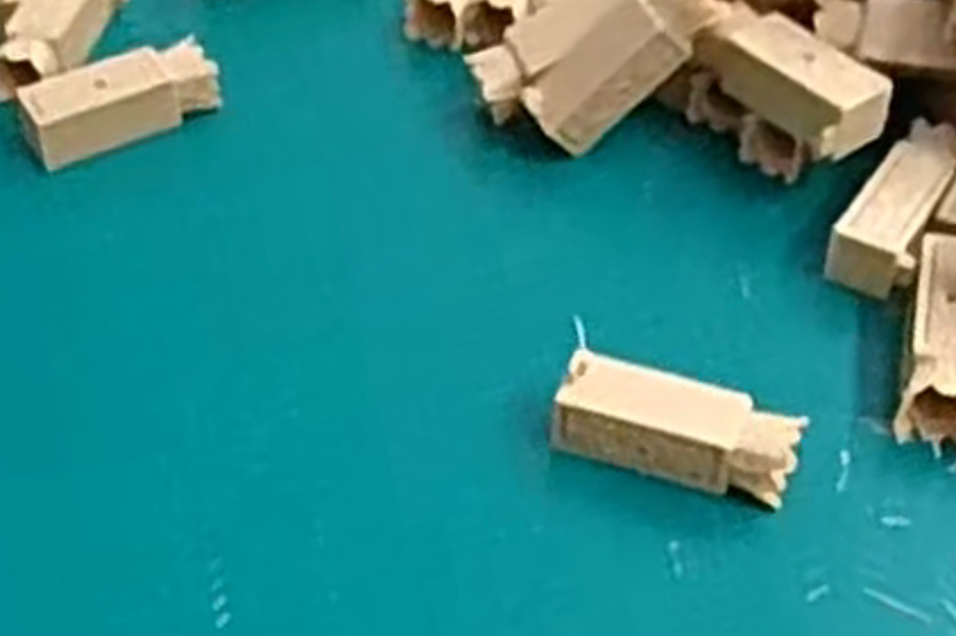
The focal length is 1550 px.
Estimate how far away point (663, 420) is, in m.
0.392
